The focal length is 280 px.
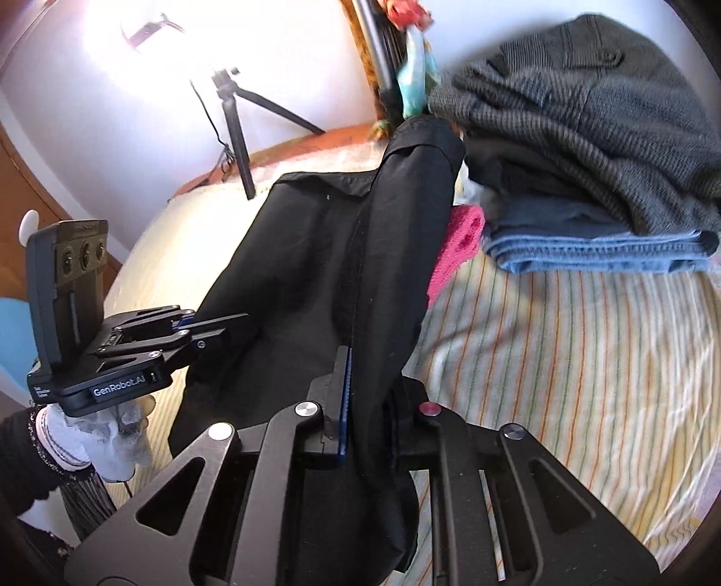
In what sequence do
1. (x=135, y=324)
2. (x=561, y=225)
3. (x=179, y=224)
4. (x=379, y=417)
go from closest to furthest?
(x=379, y=417) < (x=561, y=225) < (x=135, y=324) < (x=179, y=224)

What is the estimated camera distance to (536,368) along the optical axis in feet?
0.426

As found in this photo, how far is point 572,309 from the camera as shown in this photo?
0.137m

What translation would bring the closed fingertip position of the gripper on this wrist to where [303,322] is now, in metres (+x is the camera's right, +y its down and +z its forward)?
(-0.036, -0.015, 0.031)

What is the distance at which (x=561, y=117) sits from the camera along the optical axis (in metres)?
0.097

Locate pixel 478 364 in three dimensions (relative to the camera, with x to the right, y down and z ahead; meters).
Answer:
(0.067, 0.046, 0.146)

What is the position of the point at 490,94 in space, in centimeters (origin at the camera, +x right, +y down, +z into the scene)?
(7.2, -10.6, 11.7)

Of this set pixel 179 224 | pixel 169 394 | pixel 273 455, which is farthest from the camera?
pixel 179 224

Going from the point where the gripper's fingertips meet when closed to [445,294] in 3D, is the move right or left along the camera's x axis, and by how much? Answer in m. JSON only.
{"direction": "right", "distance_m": 0.053}

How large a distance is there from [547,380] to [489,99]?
6.32 inches

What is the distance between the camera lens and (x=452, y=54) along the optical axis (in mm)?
251

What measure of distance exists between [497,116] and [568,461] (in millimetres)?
186

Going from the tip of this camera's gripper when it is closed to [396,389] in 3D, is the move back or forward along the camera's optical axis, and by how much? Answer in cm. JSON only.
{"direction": "back", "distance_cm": 4.2}

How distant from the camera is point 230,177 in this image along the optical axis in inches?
17.20

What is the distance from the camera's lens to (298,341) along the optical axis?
15.4 centimetres

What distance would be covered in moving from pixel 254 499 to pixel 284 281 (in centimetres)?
13.8

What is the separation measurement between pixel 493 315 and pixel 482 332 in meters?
0.013

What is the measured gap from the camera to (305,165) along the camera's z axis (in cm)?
34.7

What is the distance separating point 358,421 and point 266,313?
0.107 meters

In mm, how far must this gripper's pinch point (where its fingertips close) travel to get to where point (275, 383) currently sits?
54

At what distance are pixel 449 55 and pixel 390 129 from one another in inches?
5.51

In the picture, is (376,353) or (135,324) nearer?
(376,353)

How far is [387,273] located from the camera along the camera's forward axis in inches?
3.58

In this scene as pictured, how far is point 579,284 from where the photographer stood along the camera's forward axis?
142 mm

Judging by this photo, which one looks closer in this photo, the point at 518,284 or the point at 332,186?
the point at 518,284

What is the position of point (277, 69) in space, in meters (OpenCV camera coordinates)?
(-0.131, -0.331, 0.320)
